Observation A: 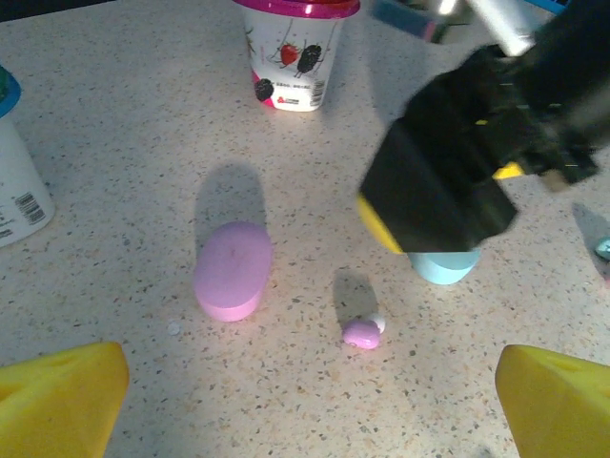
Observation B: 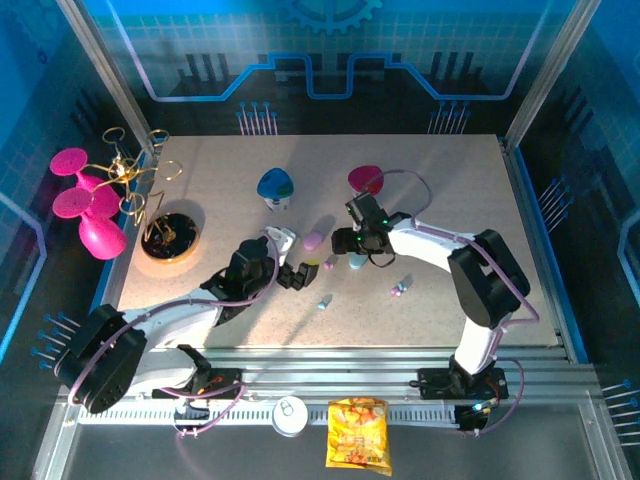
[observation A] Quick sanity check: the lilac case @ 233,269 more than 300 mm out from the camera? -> nope
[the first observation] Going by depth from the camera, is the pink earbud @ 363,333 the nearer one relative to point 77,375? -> nope
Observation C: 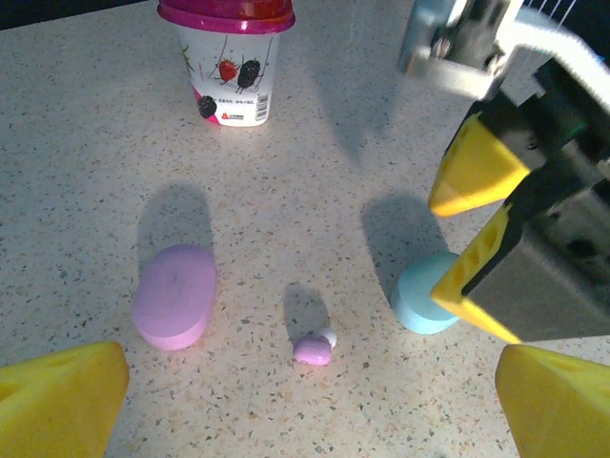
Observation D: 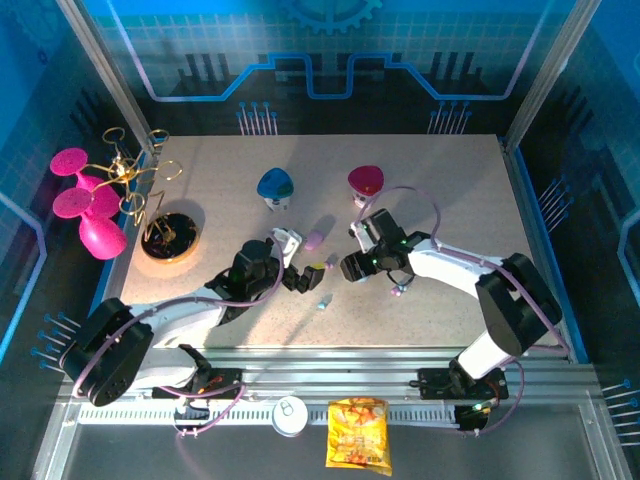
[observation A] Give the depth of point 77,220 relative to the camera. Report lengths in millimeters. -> ~250 mm
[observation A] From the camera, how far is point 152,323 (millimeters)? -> ~211 mm
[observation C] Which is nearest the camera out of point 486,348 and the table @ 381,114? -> point 486,348
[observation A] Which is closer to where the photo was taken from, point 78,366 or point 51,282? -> point 78,366
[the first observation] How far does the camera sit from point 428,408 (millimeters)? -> ~195 mm
